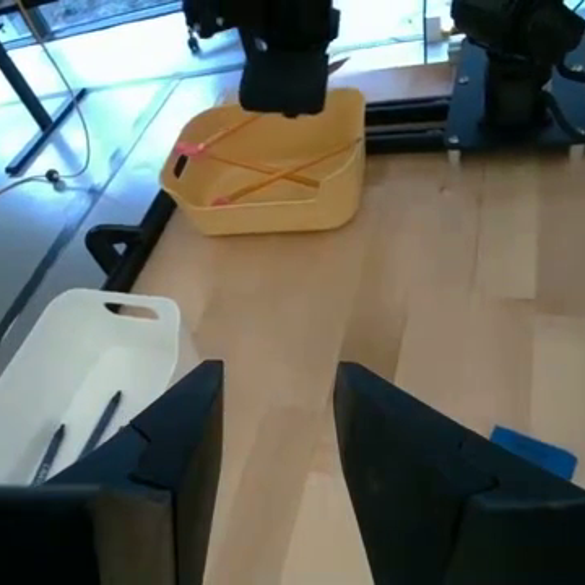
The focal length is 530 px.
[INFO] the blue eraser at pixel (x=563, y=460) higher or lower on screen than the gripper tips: lower
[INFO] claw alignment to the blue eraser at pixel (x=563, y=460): 19.7cm to the right, then 15.4cm down
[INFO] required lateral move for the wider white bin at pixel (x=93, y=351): left
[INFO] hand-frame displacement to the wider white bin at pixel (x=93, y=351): 14.6cm to the left, then 16.6cm down, then 36.0cm forward
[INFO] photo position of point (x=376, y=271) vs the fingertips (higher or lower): higher
